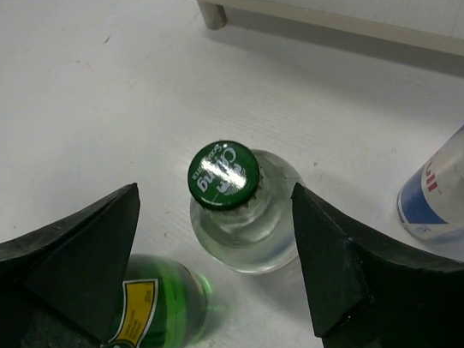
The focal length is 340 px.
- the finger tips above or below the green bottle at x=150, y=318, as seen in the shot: above
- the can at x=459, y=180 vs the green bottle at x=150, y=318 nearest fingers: the green bottle
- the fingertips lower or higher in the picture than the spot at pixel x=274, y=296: higher
